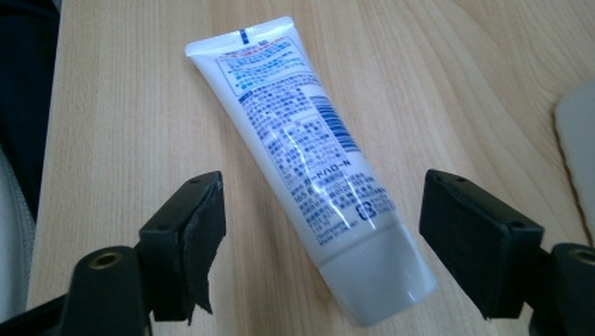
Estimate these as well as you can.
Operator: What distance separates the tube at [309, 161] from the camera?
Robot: 12 cm
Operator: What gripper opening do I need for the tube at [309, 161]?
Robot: 4 cm
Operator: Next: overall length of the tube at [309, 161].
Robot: 15 cm
